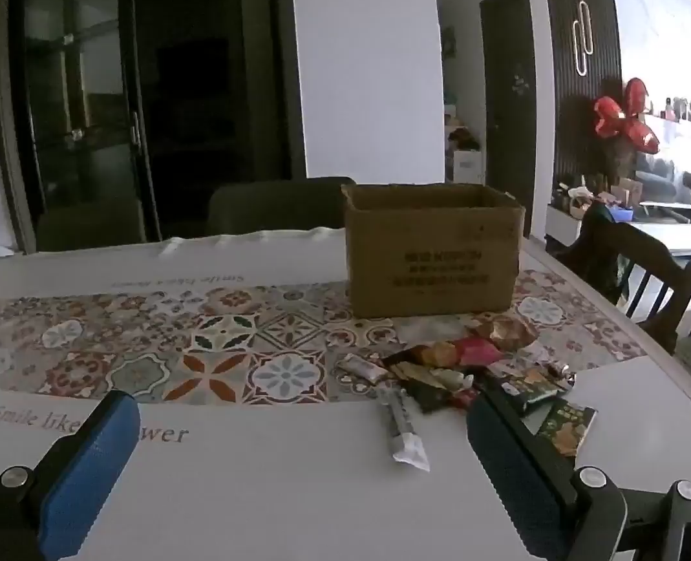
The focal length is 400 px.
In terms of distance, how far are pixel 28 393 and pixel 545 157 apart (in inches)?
120.86

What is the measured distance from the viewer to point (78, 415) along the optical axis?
1.134 ft

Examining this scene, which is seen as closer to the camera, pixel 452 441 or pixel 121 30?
pixel 452 441

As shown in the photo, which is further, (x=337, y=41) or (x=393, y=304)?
(x=337, y=41)

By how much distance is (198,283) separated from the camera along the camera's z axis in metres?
0.664

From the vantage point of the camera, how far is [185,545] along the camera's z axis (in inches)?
9.06

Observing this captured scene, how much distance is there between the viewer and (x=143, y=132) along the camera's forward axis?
1.561 m

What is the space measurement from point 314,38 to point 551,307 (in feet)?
4.499

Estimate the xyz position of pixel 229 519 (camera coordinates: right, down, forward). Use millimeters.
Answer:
(-85, 185, 257)

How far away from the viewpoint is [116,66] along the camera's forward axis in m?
1.411

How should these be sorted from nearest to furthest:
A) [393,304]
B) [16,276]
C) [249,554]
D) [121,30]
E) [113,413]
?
[113,413] < [249,554] < [393,304] < [16,276] < [121,30]

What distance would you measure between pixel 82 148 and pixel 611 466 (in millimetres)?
2145

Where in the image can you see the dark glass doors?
(139, 101)

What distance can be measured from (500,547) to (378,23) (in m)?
1.690

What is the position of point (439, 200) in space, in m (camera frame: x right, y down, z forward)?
(0.152, -0.126, 0.613)

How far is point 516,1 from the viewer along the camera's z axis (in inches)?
94.05

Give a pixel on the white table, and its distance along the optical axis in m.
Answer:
(282, 539), 0.244 m

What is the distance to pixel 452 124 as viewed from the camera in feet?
12.972

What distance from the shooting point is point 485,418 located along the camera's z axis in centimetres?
9.4
